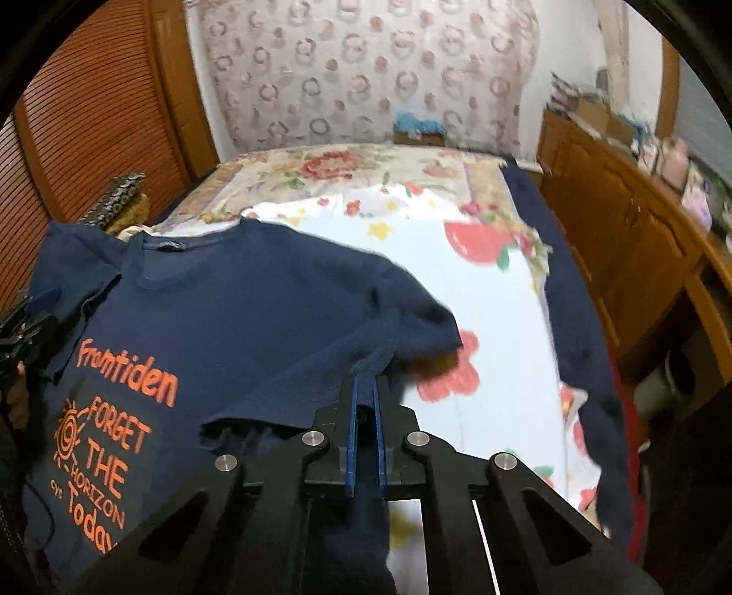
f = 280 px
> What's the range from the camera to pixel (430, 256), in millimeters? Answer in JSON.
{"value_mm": 222}
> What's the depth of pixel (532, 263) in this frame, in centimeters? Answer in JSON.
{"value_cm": 58.1}
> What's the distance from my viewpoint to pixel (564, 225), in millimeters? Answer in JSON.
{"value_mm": 1256}
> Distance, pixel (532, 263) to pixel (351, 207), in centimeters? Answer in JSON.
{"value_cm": 46.3}
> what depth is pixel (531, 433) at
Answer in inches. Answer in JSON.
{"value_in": 5.2}
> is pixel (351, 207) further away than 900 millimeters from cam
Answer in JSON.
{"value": false}
